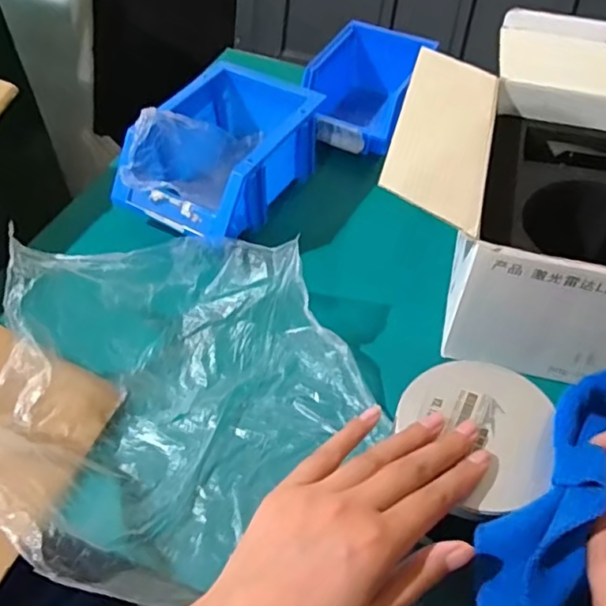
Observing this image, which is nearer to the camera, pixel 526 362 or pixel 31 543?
pixel 31 543

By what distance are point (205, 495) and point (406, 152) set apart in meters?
0.273

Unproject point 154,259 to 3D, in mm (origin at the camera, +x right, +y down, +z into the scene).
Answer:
(-115, -32, 453)

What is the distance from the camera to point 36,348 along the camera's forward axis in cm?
40.0

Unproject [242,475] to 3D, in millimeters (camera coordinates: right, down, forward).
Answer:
(-43, 122, 391)

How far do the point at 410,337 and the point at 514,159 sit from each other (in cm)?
16.4

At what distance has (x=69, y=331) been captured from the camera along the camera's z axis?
42.0cm

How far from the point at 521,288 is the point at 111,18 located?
140.2 centimetres

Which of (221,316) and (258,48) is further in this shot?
(258,48)

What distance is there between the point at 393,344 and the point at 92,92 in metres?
1.355

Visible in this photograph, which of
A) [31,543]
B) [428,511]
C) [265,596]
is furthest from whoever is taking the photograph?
[31,543]

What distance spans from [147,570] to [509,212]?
34.6cm

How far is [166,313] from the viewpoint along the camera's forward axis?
452mm

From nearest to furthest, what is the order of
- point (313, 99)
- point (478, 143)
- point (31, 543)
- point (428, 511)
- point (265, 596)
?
point (265, 596) < point (428, 511) < point (31, 543) < point (478, 143) < point (313, 99)

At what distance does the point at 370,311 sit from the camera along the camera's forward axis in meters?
0.492

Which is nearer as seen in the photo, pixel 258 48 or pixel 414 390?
pixel 414 390

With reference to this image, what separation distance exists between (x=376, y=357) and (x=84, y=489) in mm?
235

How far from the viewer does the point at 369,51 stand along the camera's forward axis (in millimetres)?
686

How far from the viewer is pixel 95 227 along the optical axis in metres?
0.570

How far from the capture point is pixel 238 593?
0.250 meters

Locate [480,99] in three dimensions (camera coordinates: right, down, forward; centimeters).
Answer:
(14.1, -15.8, 46.1)

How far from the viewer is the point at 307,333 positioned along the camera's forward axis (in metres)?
0.454

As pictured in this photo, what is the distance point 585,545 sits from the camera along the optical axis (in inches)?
10.83
